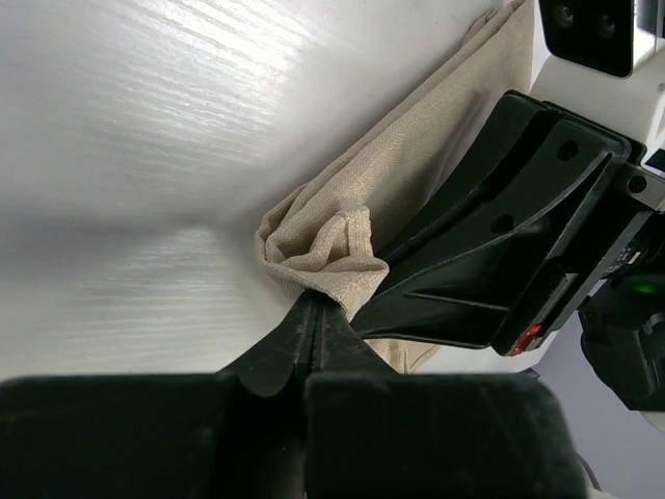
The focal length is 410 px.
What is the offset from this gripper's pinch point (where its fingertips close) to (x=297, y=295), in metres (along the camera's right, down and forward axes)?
(-0.008, -0.001, 0.000)

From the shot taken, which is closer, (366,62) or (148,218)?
(148,218)

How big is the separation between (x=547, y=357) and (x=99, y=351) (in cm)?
80.2

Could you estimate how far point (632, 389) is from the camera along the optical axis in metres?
0.237

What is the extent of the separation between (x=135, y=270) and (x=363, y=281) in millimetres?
83

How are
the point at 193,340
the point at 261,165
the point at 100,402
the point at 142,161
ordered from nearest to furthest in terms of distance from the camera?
the point at 100,402
the point at 142,161
the point at 261,165
the point at 193,340

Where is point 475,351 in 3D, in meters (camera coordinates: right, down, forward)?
(0.160, 0.110, 0.462)

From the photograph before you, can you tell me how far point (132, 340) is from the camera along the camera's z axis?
161mm

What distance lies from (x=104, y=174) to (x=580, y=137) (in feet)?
0.524

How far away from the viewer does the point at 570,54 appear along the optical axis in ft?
0.531

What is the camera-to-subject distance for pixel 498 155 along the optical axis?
163 millimetres

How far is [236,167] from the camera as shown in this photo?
0.154m

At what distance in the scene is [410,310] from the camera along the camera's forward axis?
0.581 ft

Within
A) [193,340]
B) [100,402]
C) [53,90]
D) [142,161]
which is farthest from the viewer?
[193,340]

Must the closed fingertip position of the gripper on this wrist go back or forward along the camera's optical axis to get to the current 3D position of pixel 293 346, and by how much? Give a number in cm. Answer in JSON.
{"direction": "back", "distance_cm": 5.7}

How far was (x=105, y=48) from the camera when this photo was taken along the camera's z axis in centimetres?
11.0

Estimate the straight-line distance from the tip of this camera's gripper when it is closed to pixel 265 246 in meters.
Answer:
0.029

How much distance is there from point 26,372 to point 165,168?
8.6 cm

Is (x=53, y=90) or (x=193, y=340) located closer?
(x=53, y=90)

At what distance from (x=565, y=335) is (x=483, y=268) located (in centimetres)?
68.9

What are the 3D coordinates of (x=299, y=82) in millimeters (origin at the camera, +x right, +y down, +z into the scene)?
(-14, -65, 153)

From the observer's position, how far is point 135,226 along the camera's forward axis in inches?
5.49

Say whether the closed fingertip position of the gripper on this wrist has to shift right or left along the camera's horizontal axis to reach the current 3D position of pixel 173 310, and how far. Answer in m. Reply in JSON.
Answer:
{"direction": "left", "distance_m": 0.061}

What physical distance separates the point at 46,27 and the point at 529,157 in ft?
0.544

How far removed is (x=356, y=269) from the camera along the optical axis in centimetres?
15.1

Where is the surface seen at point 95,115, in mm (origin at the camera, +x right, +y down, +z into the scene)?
(-69, -40, 116)

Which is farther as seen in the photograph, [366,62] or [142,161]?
[366,62]
